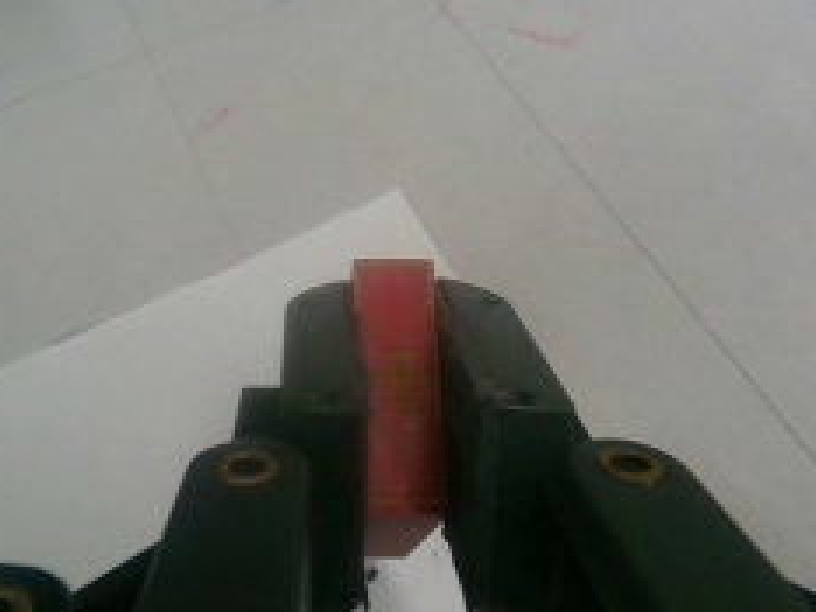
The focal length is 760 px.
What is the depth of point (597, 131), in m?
0.210
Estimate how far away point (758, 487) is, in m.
0.158
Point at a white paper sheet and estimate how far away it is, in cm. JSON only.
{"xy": [19, 470], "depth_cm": 17.7}
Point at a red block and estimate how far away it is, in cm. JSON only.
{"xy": [390, 281], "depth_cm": 11.1}
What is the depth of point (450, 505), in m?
0.087
